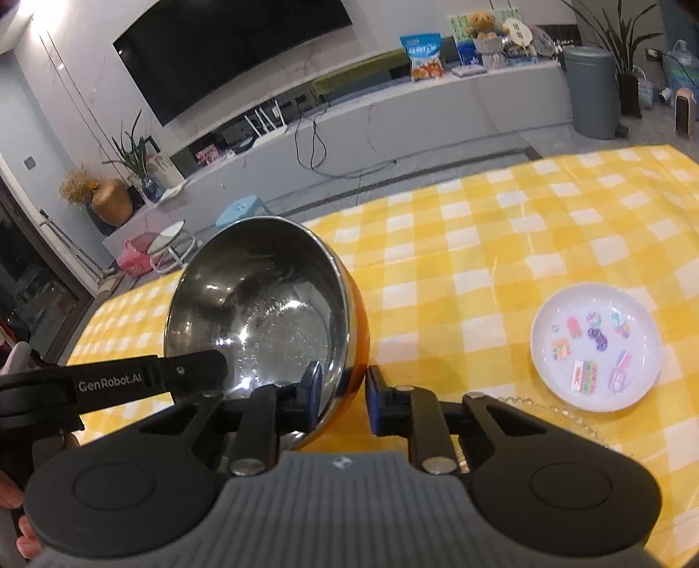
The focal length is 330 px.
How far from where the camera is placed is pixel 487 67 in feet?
3.76

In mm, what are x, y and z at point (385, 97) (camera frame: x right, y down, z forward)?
(178, -886, 1278)

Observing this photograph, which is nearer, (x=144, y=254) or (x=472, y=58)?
(x=472, y=58)

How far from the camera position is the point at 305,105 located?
151.5 cm

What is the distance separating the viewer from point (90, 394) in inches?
5.56

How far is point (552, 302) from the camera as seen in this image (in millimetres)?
196

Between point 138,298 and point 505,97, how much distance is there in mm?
1550

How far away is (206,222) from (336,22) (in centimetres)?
132.9

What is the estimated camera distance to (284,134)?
4.726 ft

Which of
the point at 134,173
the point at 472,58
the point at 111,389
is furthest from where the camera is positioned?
the point at 134,173

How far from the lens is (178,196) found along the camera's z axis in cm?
170.1

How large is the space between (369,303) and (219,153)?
188.3 cm

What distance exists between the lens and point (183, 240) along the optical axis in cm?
159.8

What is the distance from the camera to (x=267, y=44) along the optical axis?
1.22 m

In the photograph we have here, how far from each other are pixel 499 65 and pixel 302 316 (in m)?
1.59

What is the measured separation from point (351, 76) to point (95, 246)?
7.386ft

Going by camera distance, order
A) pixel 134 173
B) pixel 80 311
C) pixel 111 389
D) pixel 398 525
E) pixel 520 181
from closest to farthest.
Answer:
1. pixel 398 525
2. pixel 111 389
3. pixel 520 181
4. pixel 134 173
5. pixel 80 311

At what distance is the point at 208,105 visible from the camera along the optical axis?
1.52 meters

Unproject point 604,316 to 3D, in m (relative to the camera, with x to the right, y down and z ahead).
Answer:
(0.180, 0.016, 0.175)

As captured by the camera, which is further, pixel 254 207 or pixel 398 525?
pixel 254 207

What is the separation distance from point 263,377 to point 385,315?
0.410 feet

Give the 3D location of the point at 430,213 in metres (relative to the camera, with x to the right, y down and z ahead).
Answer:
(0.092, -0.088, 0.341)
